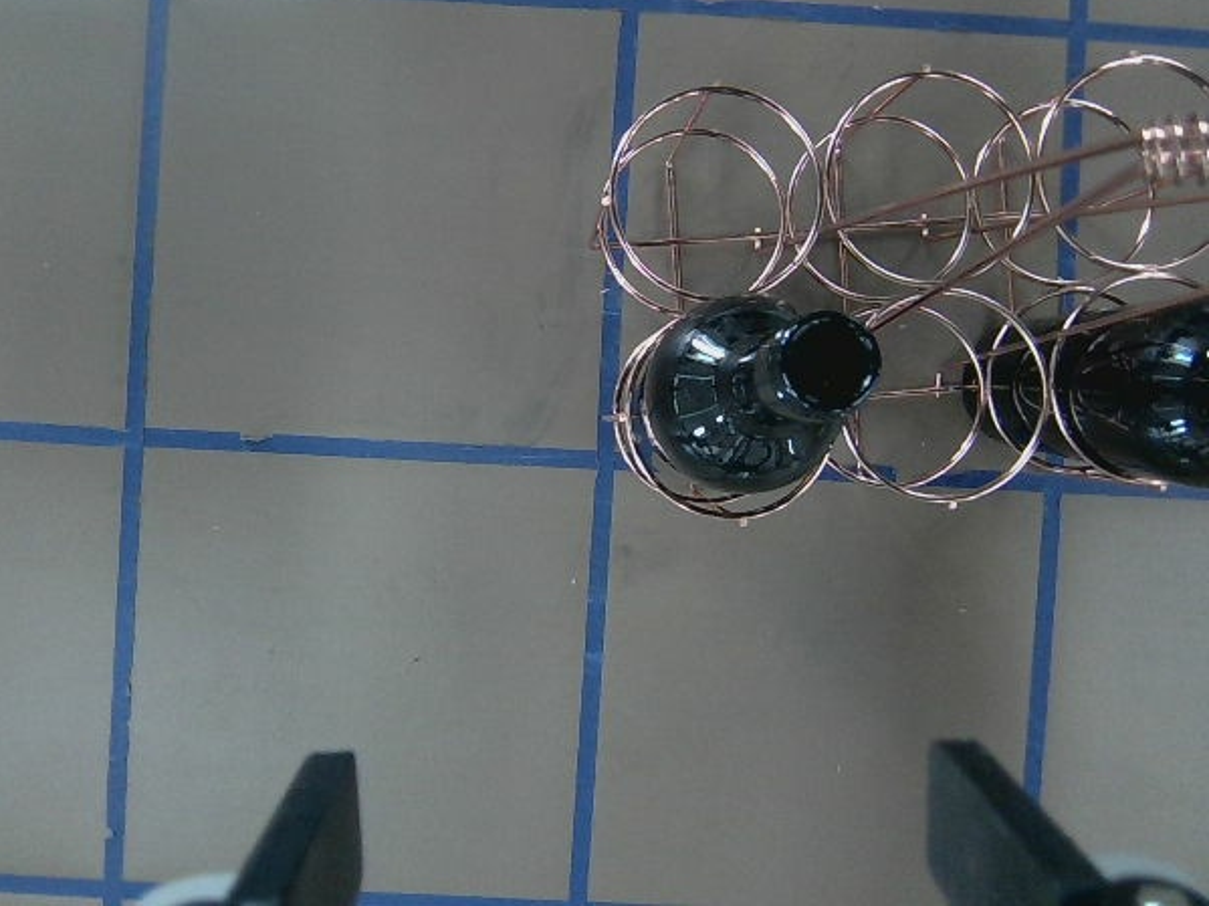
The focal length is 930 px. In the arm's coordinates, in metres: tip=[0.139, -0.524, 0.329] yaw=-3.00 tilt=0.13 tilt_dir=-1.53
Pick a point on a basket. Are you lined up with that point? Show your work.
Basket: at (1165, 142)
Going straight down, the gripper lands at: (586, 555)
Error right in the image: about 0.104 m
Error up in the image: about 0.110 m
Image right, in the arm's axes = (cos(yaw), sin(yaw)) = (cos(-3.00), sin(-3.00)) = (-0.990, -0.141)
Image up, in the arm's axes = (-sin(yaw), cos(yaw)) = (0.141, -0.990)
Move = error right * image right + error up * image up = 0.104 * (-0.990, -0.141) + 0.110 * (0.141, -0.990) = (-0.087, -0.124) m
Goal = tip + move = (0.139, -0.524) + (-0.087, -0.124) = (0.052, -0.648) m
Distance to move = sqrt((-0.087)^2 + (-0.124)^2) = 0.151 m
Lined up (within 0.02 m)? 0.151 >= 0.02, so no
